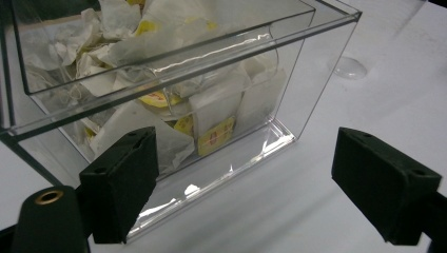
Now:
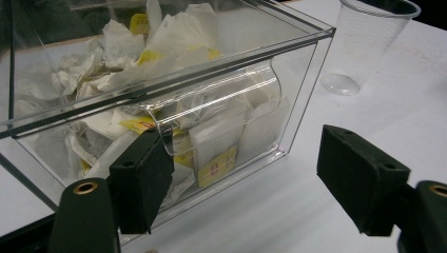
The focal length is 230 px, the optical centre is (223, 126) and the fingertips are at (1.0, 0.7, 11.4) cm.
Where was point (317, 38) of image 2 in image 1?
[343, 23]
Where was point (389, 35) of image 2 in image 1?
[403, 17]
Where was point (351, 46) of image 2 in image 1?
[361, 28]
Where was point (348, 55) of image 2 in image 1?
[357, 37]
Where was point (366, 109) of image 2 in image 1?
[373, 93]
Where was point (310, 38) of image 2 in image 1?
[336, 23]
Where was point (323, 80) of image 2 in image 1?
[330, 63]
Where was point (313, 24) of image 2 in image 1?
[337, 7]
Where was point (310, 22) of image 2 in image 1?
[332, 4]
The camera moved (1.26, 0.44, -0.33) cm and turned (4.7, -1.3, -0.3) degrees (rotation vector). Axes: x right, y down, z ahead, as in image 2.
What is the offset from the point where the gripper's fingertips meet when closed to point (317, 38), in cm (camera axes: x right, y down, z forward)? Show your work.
Match in image 1: (343, 23)
Lens distortion: small
Corrected for the turn = (343, 23) rotated by (-4.7, 1.3, 0.3) degrees = (346, 44)
Disparity in x = 346 - 317 = 29 px
Pixels from centre = 346 - 223 = 123 px
Depth = (focal length * move right - pixels from centre * move ahead) / disparity = (230 * 1.26 - 123 * (-0.33)) / 29 = (289.8 - (-40.59)) / 29 = 330.39 / 29 = 11.4 cm
Right of the camera = (x - centre x) * depth / focal length = (317 - 223) * 11.4 / 230 = 4.7 cm
Down from the camera = (y - centre y) * depth / focal length = (38 - 126) * 11.4 / 230 = -4.4 cm
From the fingertips = (right, down, depth) - fingertips = (4.7, -4.4, 11.4) - (1.0, 0.7, 11.4) = (3.7, -5.1, 0.0) cm
Would closing now pinch that exact spot? no
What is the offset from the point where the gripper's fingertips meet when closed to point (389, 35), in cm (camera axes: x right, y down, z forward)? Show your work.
Match in image 1: (403, 17)
Lens distortion: small
Corrected for the turn = (403, 17) rotated by (-4.7, 1.3, 0.3) degrees = (406, 39)
Disparity in x = 406 - 389 = 17 px
Pixels from centre = 406 - 223 = 183 px
Depth = (focal length * move right - pixels from centre * move ahead) / disparity = (230 * 1.26 - 183 * (-0.33)) / 17 = (289.8 - (-60.39)) / 17 = 350.19 / 17 = 20.6 cm
Right of the camera: about 15.1 cm
Down from the camera: about -8.3 cm
From the fingertips = (right, down, depth) - fingertips = (15.1, -8.3, 20.6) - (1.0, 0.7, 11.4) = (14.1, -9.0, 9.2) cm
Would closing now pinch that exact spot? no
